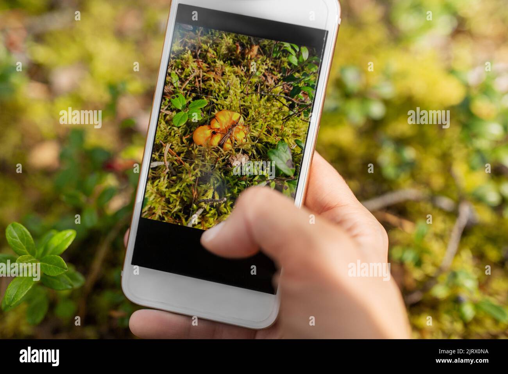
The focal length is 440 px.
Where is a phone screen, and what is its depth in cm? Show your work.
Position in the image: (225, 136)
Edge pixels: (182, 275), (262, 20)
Size in the image = √((262 − 182)² + (275 − 20)²) = 267 px
Physical size ≈ 10.2 cm
Distance = focal length × physical size / size in the image = 440 × 10.2 / 267 = 16.8 cm
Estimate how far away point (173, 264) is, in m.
0.170
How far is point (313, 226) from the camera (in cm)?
13.5
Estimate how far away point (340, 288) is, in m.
0.134
